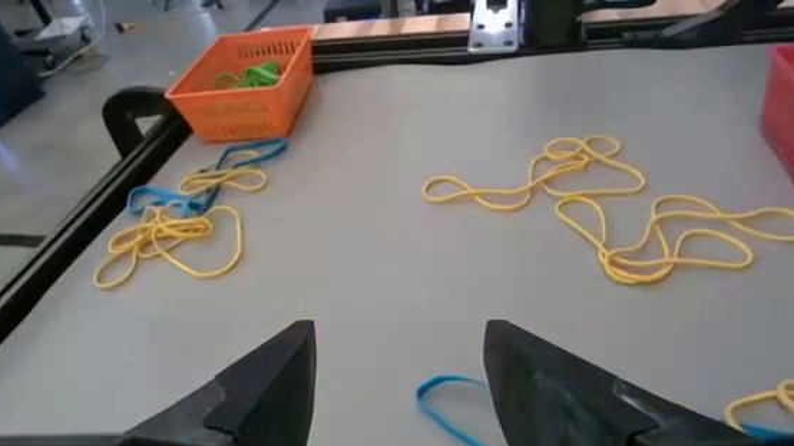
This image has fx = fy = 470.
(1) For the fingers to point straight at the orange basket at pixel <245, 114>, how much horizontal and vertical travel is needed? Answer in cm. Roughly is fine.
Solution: 11 cm left, then 4 cm up
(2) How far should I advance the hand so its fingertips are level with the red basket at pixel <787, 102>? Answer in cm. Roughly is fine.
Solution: 23 cm
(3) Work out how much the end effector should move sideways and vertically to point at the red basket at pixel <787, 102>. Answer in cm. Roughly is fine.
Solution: 28 cm right, then 5 cm up
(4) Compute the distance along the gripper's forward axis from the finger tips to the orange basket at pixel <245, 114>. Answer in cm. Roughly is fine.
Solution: 35 cm
